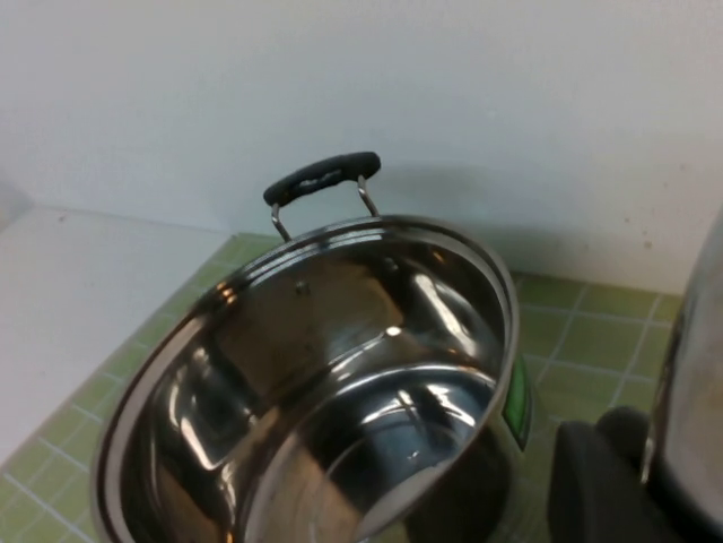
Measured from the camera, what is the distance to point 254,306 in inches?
17.57

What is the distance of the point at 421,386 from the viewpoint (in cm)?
45.3

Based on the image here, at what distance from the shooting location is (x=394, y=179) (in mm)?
523

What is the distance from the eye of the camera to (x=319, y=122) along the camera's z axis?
52.3 centimetres

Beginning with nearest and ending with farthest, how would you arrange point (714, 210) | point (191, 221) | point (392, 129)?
point (714, 210)
point (392, 129)
point (191, 221)

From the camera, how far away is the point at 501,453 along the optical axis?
0.297 meters

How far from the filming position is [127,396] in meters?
0.386

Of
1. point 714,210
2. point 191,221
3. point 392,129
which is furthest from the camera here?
point 191,221

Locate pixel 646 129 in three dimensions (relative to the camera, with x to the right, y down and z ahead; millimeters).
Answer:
(153, -84, 369)

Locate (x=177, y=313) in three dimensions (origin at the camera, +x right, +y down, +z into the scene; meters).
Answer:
(-0.180, 0.027, 0.679)

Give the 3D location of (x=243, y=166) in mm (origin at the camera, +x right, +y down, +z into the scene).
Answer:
(-108, -111, 638)

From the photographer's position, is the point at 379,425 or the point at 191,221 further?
the point at 191,221

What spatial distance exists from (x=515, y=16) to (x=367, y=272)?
0.555ft

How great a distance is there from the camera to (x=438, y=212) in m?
0.524

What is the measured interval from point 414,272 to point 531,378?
11.2 cm

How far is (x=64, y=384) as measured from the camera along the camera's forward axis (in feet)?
2.188

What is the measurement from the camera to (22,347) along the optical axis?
75.6cm

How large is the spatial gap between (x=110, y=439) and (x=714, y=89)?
0.350 metres

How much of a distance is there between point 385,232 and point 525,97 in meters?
0.111

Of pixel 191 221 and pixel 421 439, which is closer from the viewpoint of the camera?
pixel 421 439

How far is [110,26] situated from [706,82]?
18.84 inches

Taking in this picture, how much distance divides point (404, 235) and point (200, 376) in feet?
0.501

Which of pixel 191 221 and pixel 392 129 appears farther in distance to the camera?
pixel 191 221
